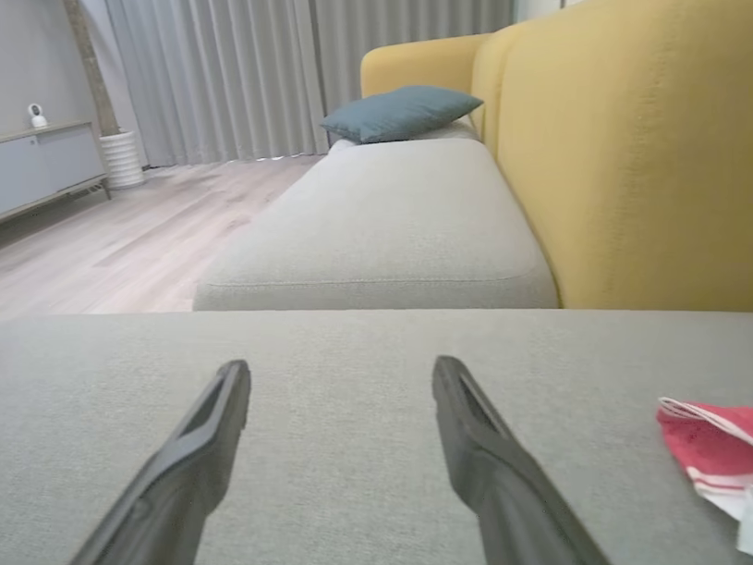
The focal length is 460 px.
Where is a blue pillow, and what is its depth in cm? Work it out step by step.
Position in the image: (394, 116)
Opposite edges: (333, 133), (469, 95)
Size in pixels = √((469 - 333)² + (133 - 95)²) = 141 px
Real size ≈ 51.5 cm
Distance = focal length × real size / size in pixels = 460 × 51.5 / 141 = 168.0 cm
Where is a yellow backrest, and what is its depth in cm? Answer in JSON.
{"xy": [706, 136], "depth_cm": 43.4}
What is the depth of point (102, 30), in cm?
345.3
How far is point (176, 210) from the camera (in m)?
2.593
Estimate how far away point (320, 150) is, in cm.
371.6
